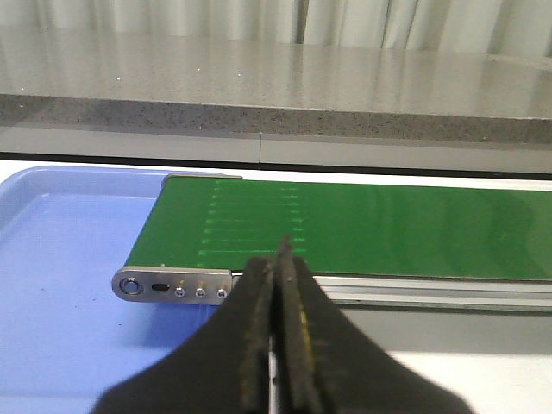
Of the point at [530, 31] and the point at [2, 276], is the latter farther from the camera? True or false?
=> False.
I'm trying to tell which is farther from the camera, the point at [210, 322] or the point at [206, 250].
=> The point at [206, 250], I'd say.
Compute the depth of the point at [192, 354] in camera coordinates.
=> The point at [192, 354] sits about 70 millimetres away.
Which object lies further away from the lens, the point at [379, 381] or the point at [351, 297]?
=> The farther one is the point at [351, 297].
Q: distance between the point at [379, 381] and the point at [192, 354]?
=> I'd say 30 millimetres.
